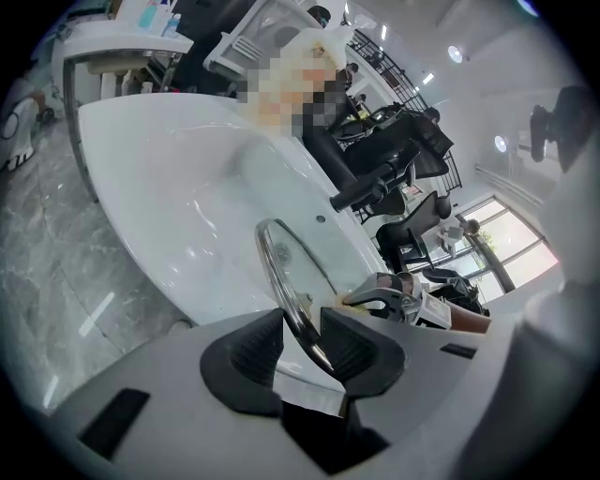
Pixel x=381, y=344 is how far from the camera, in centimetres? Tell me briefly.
From where the picture was taken, pixel x=381, y=344 is about 5.3 cm away.
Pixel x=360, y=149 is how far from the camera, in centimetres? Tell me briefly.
From where the picture was taken, pixel x=360, y=149 is about 84.0 cm away.
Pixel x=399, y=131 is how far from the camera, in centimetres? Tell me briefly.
From where the picture was taken, pixel x=399, y=131 is about 70.7 cm away.
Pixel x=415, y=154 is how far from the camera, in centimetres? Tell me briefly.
From where the picture was taken, pixel x=415, y=154 is about 19.0 cm away.
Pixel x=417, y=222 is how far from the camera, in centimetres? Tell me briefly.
From where the picture was taken, pixel x=417, y=222 is about 106.5 cm away.
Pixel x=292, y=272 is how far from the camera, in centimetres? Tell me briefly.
From where the picture was taken, pixel x=292, y=272 is about 32.2 cm away.
